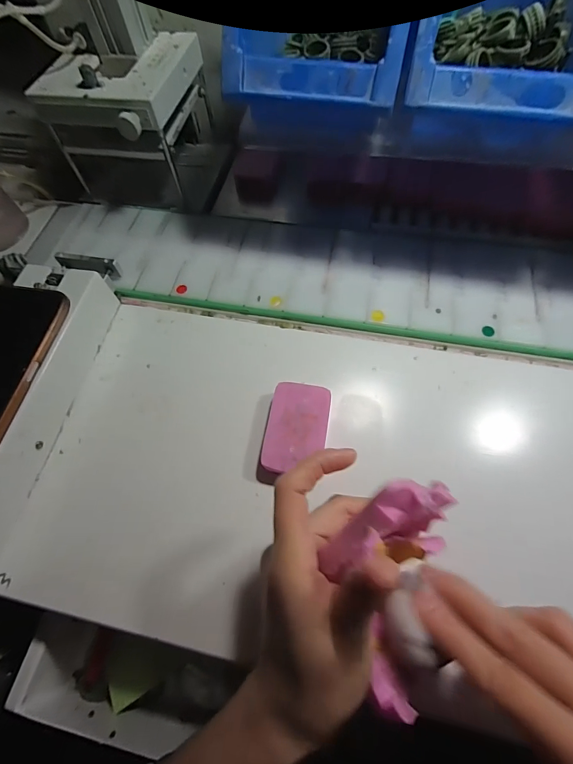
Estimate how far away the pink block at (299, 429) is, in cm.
27.5
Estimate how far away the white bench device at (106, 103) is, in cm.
37.9
